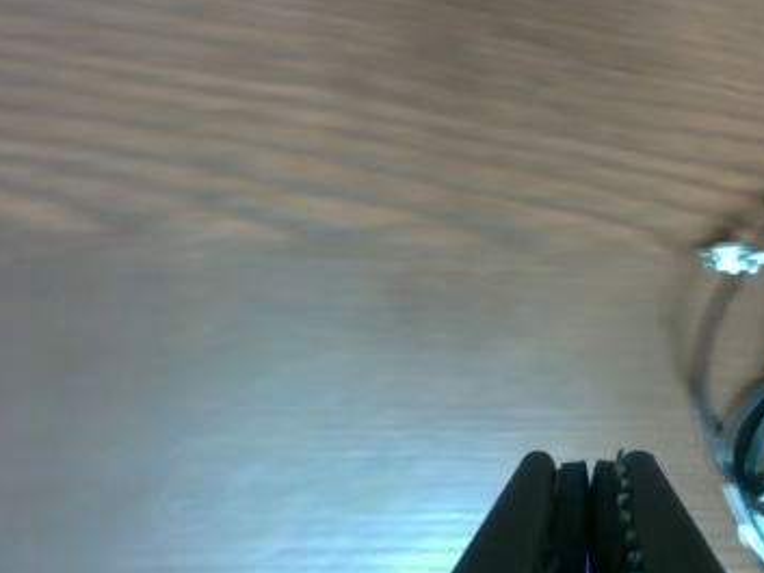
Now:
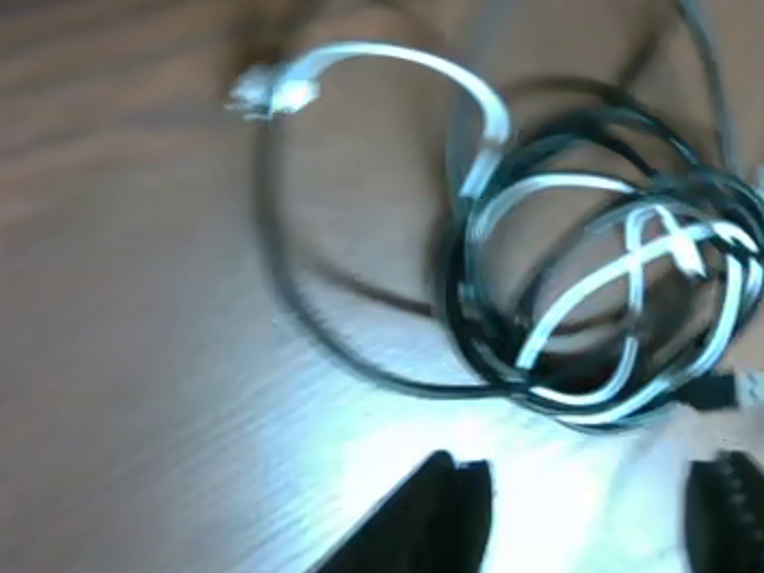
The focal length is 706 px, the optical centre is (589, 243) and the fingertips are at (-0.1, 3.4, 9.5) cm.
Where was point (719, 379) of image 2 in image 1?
out of view
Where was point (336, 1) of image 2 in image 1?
out of view
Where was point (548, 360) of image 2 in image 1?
out of view
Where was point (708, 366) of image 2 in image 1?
out of view
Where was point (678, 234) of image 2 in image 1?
out of view
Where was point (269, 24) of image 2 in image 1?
[747, 225]
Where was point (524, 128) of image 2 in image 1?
out of view
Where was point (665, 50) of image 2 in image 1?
out of view
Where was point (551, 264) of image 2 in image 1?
out of view
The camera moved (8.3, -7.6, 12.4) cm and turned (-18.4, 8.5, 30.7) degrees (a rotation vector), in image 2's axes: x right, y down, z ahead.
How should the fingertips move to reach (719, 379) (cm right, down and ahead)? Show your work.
Same point in image 1: out of view, so can't triangulate
Depth by eye ≈ 30.4 cm
Right of the camera = (x - centre x) · depth / focal length = (719 - 589) · 30.4 / 706 = 5.6 cm
Down from the camera = (y - centre y) · depth / focal length = (379 - 243) · 30.4 / 706 = 5.9 cm
Offset = (right, down, depth) - fingertips = (5.6, 5.9, 30.4) - (-0.1, 3.4, 9.5) = (5.7, 2.5, 20.9) cm
If I closed now, would that point be between the fingertips? no
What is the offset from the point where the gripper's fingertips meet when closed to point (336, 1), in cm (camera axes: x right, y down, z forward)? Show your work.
Same point in image 1: out of view, so can't triangulate
Depth by eye ≈ 23.1 cm
Right of the camera = (x - centre x) · depth / focal length = (336 - 589) · 23.1 / 706 = -8.3 cm
Down from the camera = (y - centre y) · depth / focal length = (1 - 243) · 23.1 / 706 = -7.9 cm
Offset = (right, down, depth) - fingertips = (-8.3, -7.9, 23.1) - (-0.1, 3.4, 9.5) = (-8.2, -11.3, 13.6) cm
If I closed now, would that point be between the fingertips? no
